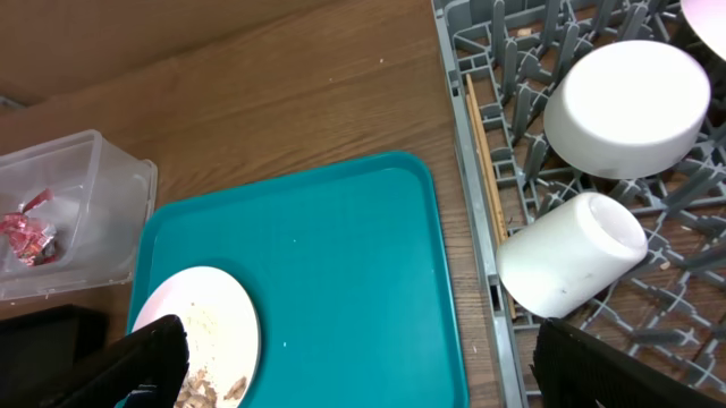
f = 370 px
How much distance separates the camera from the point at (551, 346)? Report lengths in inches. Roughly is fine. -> 3 in
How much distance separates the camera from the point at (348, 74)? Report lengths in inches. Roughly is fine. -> 20 in
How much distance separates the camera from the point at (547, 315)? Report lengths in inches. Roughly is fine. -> 11 in
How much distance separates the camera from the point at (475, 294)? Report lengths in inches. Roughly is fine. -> 14 in
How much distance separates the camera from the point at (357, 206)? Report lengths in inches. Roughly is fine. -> 17 in
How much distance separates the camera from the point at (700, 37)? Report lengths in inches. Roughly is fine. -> 10 in
